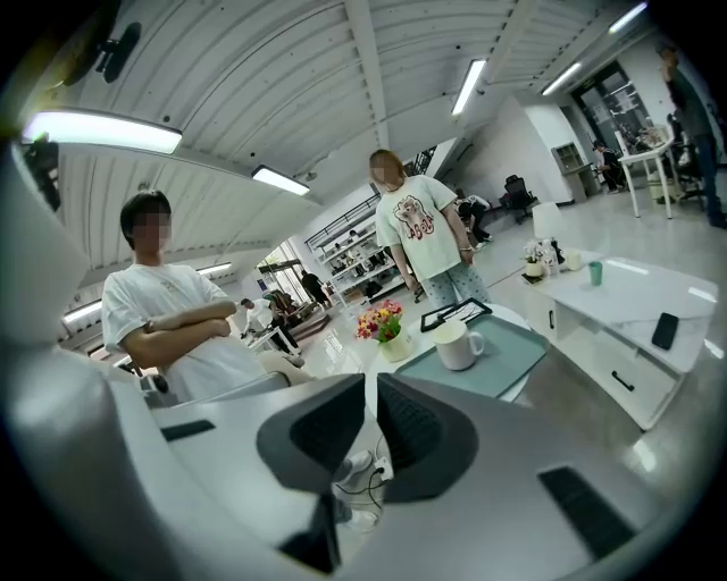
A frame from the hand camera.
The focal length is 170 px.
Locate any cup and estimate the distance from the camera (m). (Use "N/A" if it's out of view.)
458,345, 0.3 metres
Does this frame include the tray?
Yes
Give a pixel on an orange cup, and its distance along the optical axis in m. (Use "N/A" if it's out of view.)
N/A
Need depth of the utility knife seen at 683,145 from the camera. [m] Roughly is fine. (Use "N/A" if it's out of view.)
N/A
